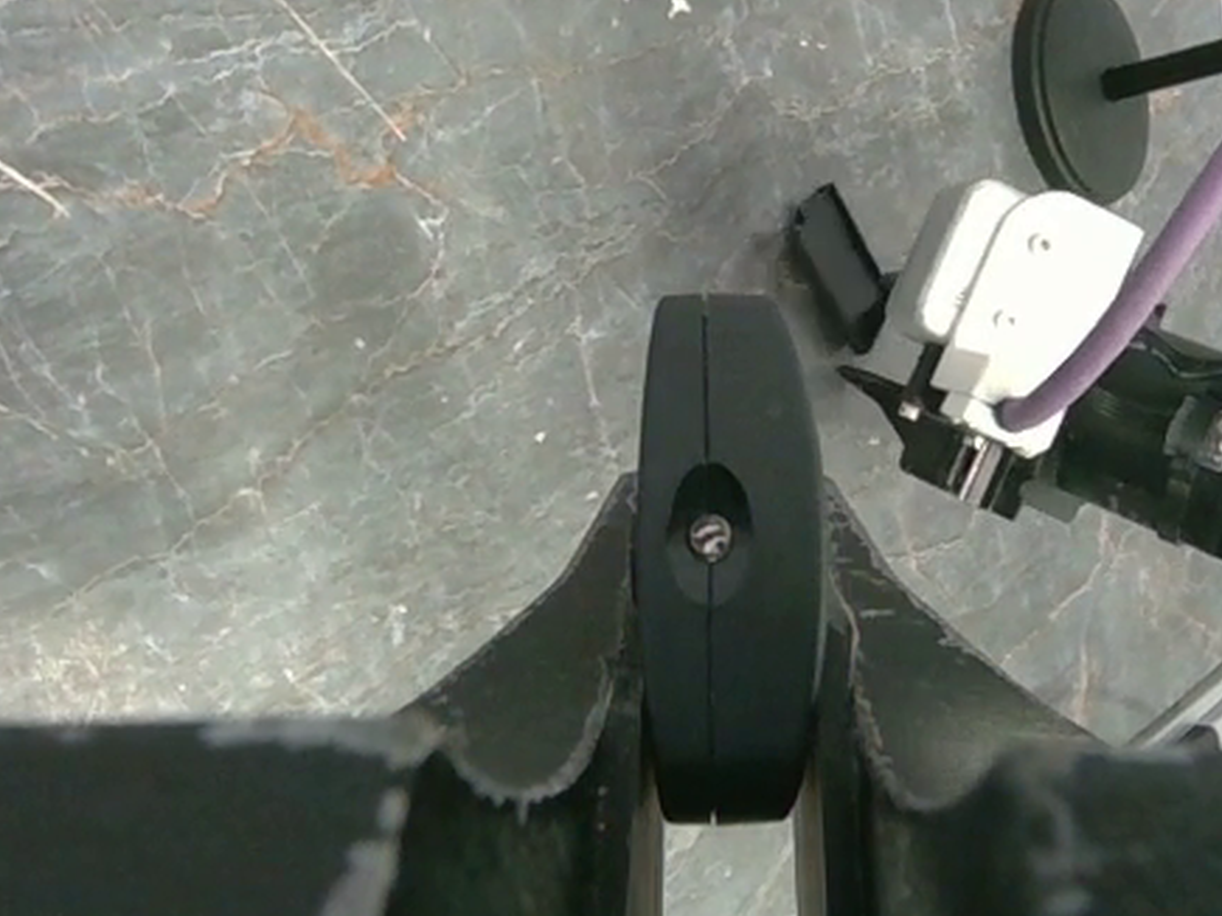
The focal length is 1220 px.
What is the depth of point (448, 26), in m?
0.340
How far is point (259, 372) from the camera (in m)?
0.293
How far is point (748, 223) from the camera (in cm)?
42.8
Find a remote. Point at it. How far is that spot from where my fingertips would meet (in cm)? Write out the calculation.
Where the fingertips would meet: pixel (733, 506), depth ≈ 14.9 cm
Remote: pixel (726, 389), depth ≈ 9.2 cm
Forward = object depth - fingertip depth = 9.2 - 14.9 = -5.7 cm
Right of the fingertips ≈ 0.0 cm
Down from the fingertips ≈ -1.6 cm
Distance = sqrt(forward^2 + right^2 + down^2) = sqrt((-5.7)^2 + 0.0^2 + (-1.6)^2) = 5.9 cm
